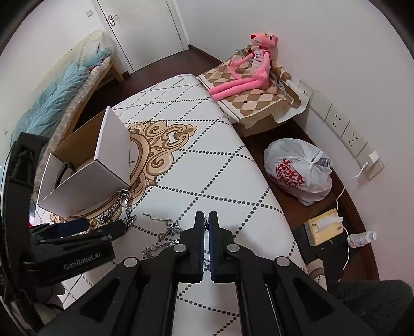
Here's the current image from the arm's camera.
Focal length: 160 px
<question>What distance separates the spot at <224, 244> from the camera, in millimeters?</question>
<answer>86 mm.</answer>
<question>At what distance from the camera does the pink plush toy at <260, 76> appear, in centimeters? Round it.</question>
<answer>48 cm.</answer>
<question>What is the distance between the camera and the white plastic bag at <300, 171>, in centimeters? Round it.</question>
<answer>43 cm.</answer>
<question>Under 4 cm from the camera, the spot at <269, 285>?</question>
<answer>Nope.</answer>
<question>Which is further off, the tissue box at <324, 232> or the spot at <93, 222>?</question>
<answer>The tissue box at <324, 232>.</answer>
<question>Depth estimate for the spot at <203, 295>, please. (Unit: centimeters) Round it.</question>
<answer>12 cm.</answer>
